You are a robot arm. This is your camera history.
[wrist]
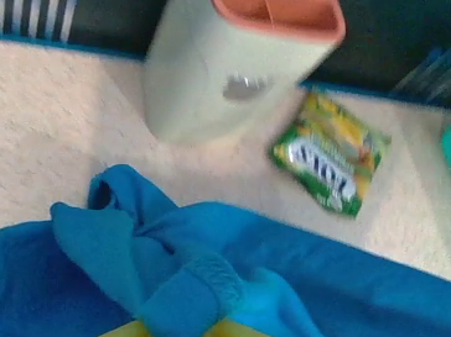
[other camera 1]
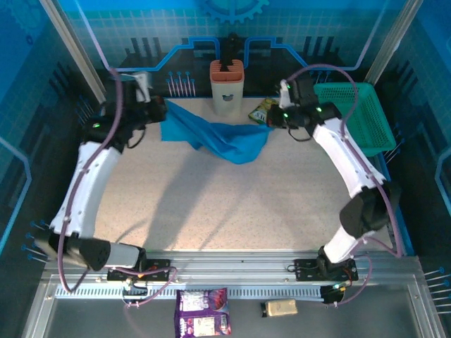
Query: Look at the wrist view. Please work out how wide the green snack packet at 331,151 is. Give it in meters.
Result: 0.129m
